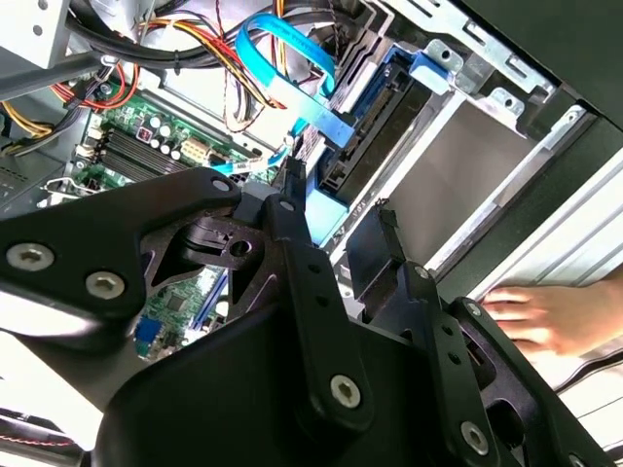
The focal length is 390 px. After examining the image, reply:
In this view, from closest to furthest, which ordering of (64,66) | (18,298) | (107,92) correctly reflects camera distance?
(18,298)
(64,66)
(107,92)

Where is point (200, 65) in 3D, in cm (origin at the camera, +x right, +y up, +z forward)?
(-7.3, 10.9, 25.3)

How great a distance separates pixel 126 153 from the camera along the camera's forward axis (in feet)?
1.041

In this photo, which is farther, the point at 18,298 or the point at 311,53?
the point at 311,53

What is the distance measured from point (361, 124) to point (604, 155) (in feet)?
0.335

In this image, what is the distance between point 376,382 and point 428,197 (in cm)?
20.9

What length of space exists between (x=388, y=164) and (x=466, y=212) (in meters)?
0.051

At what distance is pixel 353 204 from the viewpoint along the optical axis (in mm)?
196

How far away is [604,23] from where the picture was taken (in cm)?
13.6

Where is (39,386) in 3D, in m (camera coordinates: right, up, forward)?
(-0.044, -0.025, 0.062)

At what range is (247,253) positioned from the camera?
0.111 metres

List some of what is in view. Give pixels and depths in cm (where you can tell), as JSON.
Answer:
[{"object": "blue cable", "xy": [293, 58]}, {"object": "disk", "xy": [362, 134], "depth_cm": 17.8}]

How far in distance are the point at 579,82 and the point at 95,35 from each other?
229 mm

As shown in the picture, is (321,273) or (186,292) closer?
(321,273)

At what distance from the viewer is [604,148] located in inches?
6.22

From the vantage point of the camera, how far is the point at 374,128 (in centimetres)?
17.6

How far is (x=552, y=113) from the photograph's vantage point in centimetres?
15.7

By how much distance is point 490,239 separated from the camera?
18.1 cm
